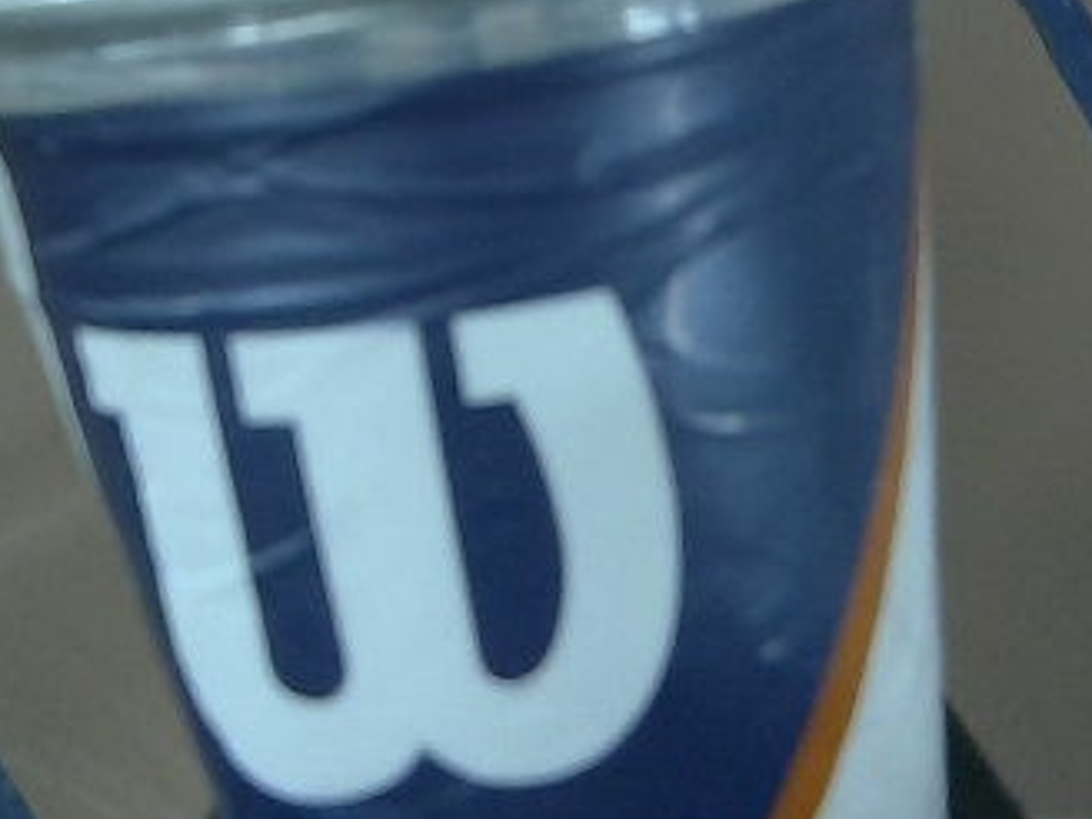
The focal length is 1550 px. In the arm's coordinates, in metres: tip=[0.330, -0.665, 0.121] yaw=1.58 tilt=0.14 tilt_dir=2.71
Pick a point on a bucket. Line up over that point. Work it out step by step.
Bucket: at (471, 491)
Going straight down, the gripper lands at: (586, 750)
Gap right in the picture ≈ -0.014 m
Gap up in the picture ≈ 0.035 m
Picture right, in the arm's axes = (cos(yaw), sin(yaw)) = (cos(1.58), sin(1.58)) = (-0.009, 1.000)
Picture up, in the arm's axes = (-sin(yaw), cos(yaw)) = (-1.000, -0.009)
Move = gap right × picture right + gap up × picture up = -0.014 × (-0.009, 1.000) + 0.035 × (-1.000, -0.009) = (-0.035, -0.014) m
New position = tip + move = (0.330, -0.665) + (-0.035, -0.014) = (0.295, -0.679) m
Distance to move = √((-0.035)² + (-0.014)²) = 0.038 m
Lined up before moving (within 0.02 m)? 0.038 ≥ 0.02, so no
